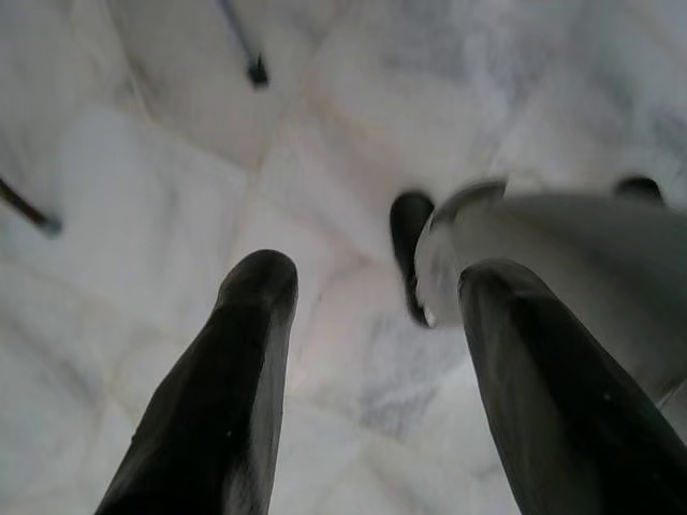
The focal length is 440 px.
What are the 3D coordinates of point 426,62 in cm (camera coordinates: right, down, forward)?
(10.6, -25.4, 57.9)

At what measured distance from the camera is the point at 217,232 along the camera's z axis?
2.091ft

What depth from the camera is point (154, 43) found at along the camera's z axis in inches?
23.47

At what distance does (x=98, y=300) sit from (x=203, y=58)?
0.393 meters

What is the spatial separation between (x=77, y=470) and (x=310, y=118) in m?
0.708

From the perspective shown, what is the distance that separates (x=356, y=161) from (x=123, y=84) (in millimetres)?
343

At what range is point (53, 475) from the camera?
757 mm

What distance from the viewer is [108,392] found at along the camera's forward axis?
701 millimetres

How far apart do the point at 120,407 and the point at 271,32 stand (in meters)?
0.616

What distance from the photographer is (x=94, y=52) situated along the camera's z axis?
1.988 feet

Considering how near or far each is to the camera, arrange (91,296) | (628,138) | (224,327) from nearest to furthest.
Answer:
(224,327) → (628,138) → (91,296)

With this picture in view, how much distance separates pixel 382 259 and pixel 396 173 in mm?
121

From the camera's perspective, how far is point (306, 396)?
0.672m

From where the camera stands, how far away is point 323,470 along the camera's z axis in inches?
27.43

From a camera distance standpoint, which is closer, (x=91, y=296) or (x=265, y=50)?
(x=265, y=50)

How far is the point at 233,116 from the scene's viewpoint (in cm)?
60.6

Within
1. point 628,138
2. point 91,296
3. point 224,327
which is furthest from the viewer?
point 91,296

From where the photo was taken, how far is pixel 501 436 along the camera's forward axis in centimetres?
8.5

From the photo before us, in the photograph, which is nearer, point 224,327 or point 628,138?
point 224,327

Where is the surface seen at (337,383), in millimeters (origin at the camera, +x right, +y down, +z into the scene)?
(-14, 195, 664)

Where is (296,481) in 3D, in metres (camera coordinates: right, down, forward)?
(-0.080, 0.366, 0.704)

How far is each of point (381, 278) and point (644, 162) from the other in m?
0.385
